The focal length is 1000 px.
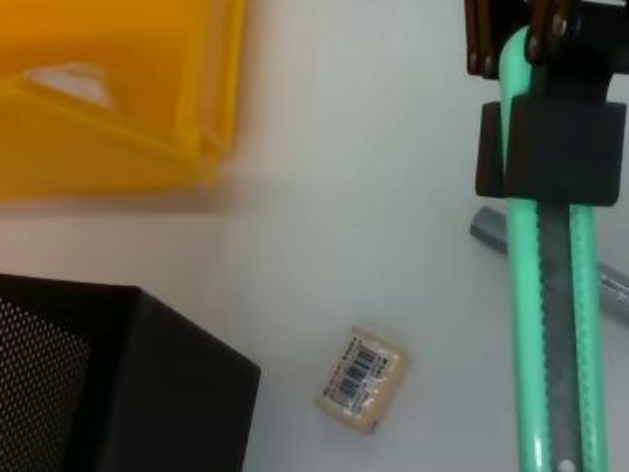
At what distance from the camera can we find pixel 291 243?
401 millimetres

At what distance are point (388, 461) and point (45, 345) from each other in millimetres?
129

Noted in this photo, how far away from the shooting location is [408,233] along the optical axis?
388 millimetres

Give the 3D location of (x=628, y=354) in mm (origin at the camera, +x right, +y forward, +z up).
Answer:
(108, 350, -40)

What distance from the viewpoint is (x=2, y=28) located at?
479mm

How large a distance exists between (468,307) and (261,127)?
11.8 cm

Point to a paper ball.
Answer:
(71, 81)

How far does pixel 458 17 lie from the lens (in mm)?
413

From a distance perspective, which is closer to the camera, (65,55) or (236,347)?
(236,347)

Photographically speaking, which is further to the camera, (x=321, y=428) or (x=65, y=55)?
(x=65, y=55)

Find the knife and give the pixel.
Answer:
[548,357]

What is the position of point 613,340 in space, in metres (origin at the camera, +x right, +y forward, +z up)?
(0.104, 0.353, -0.036)

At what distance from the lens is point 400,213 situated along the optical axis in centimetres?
39.2

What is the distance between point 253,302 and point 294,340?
24 mm

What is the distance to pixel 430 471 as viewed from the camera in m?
0.357

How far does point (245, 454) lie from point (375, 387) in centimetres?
5.8

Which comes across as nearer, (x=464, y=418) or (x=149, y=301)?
(x=149, y=301)

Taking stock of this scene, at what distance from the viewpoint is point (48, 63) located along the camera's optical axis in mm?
465

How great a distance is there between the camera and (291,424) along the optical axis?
377 millimetres
